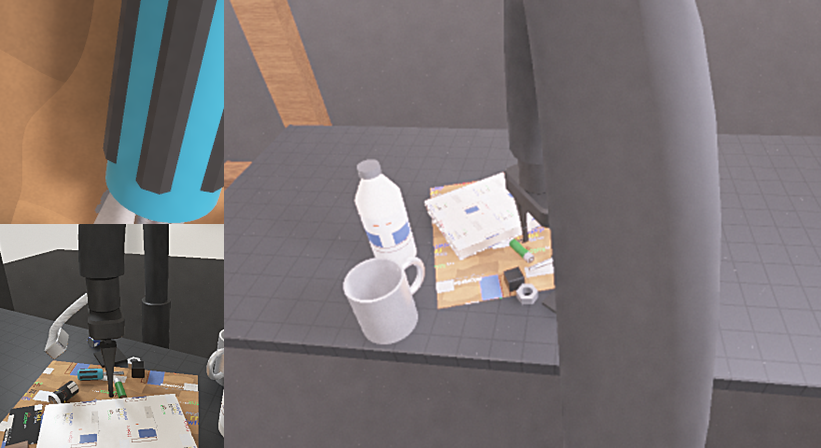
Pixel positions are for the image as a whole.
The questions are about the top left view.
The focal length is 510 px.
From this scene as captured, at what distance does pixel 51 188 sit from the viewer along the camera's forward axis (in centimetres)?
11.0

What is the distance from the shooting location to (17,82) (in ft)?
0.312

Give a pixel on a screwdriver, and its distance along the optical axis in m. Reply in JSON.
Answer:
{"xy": [186, 72], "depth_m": 0.070}

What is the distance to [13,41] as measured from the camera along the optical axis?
0.297 ft

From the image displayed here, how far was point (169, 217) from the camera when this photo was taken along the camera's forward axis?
0.086 m

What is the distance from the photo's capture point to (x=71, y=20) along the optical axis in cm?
8.9
